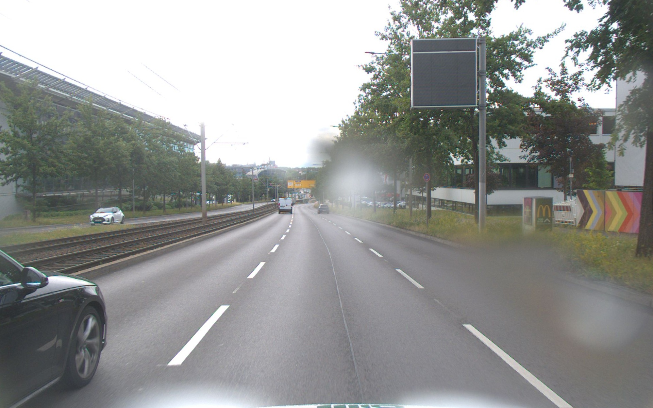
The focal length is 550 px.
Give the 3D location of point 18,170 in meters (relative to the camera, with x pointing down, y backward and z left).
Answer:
(-2.40, -45.33, 25.84)

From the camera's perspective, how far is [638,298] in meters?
8.99

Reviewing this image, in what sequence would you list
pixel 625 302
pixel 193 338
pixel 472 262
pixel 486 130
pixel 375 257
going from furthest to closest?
1. pixel 486 130
2. pixel 375 257
3. pixel 472 262
4. pixel 625 302
5. pixel 193 338

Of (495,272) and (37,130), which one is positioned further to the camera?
(37,130)

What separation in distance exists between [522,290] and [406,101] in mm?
15298

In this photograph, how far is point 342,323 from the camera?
704 cm

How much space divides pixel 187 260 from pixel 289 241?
777cm

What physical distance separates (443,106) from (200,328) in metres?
15.7

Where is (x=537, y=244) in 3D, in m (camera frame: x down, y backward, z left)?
(1.16, -15.38, -5.76)

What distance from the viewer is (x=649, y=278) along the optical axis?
9.31 metres

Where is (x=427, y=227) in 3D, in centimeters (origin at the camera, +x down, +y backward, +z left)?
(119, -2590, -449)

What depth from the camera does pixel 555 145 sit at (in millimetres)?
32141

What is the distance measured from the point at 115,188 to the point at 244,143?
109 ft

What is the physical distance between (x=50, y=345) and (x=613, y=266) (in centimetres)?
992

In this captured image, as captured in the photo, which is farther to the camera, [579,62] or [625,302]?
[579,62]

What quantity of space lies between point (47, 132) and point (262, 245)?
1526 inches

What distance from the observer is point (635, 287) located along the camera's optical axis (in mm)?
9337

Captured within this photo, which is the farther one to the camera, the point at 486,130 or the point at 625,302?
the point at 486,130

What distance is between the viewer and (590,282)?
10564 millimetres

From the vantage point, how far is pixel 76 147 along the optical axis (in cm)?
5733

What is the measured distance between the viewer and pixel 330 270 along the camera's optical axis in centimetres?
1258

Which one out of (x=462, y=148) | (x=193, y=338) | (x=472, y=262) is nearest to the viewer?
(x=193, y=338)

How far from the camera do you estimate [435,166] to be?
34.7 metres
